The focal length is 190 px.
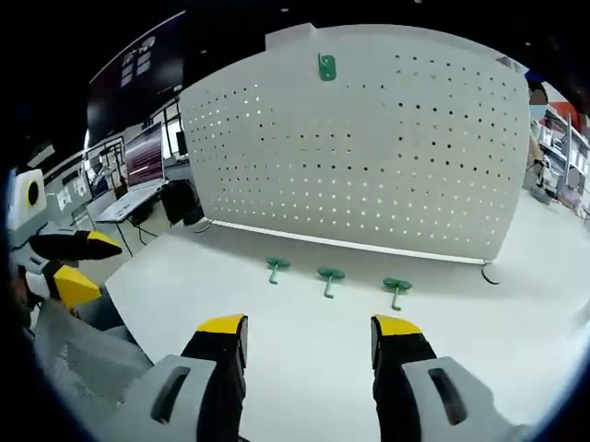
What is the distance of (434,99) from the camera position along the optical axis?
18.3 centimetres

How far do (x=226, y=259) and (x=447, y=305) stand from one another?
1.300ft

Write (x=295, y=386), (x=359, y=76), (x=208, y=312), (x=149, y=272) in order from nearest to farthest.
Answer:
(x=295, y=386)
(x=359, y=76)
(x=208, y=312)
(x=149, y=272)

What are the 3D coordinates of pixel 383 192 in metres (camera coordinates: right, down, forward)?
(0.121, -0.053, 0.287)

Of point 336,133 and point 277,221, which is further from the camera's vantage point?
point 277,221

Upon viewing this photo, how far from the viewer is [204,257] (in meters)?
0.37

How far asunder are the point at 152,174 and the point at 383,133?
2.516 feet

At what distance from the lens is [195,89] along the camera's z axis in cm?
30.1

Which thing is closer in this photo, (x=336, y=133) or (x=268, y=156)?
(x=336, y=133)

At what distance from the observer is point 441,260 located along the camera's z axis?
29.8 centimetres

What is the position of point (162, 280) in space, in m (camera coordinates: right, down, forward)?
(-0.291, 0.109, 0.305)

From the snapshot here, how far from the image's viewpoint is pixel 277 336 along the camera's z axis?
0.711 feet

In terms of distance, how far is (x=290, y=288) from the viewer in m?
0.29

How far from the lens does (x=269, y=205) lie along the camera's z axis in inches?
15.26

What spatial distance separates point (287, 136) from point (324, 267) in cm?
22.7

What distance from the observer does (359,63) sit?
0.20 metres

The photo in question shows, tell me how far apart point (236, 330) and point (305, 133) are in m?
0.29

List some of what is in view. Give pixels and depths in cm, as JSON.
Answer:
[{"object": "desk", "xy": [304, 341], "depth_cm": 20.9}, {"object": "pegboard", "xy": [369, 157], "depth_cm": 26.8}]
